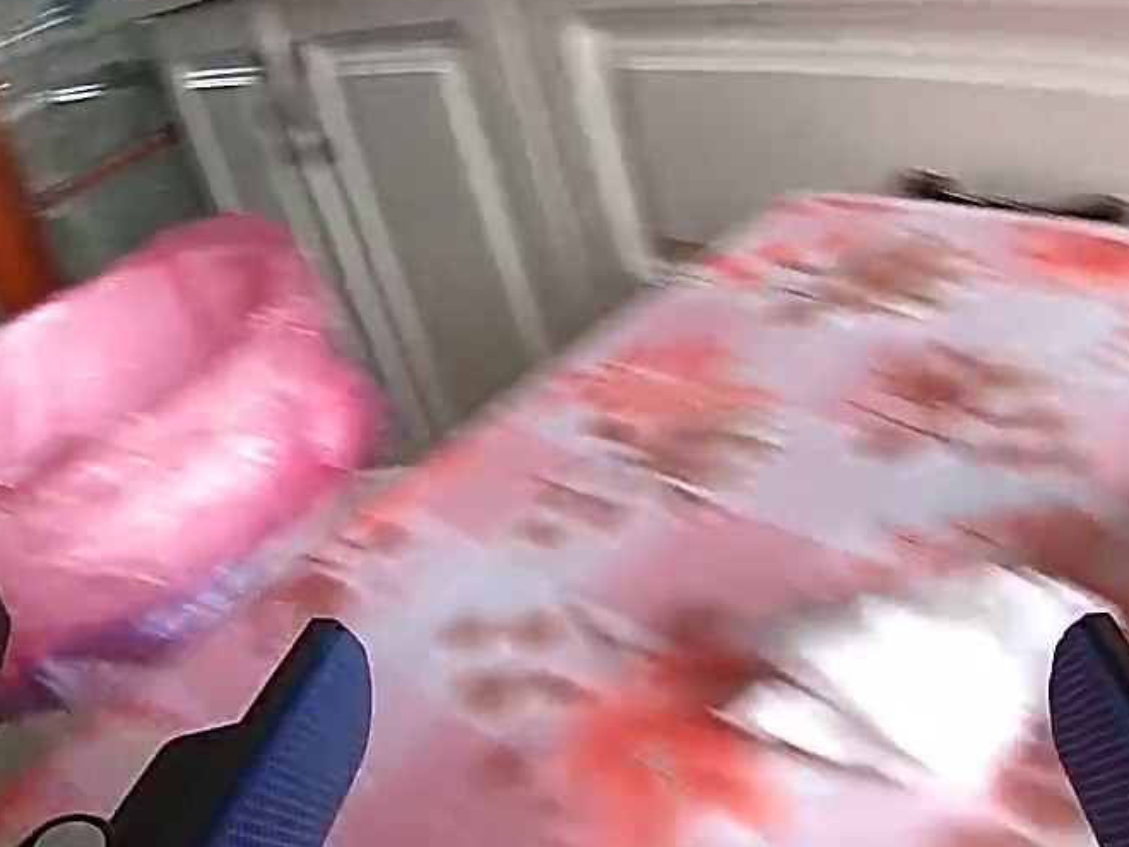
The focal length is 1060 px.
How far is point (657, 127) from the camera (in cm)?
67.7
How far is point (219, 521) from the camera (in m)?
0.351
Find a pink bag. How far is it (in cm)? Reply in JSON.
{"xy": [166, 413], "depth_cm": 33.6}
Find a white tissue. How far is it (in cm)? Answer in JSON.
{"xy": [926, 683], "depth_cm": 22.1}
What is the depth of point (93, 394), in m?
0.506
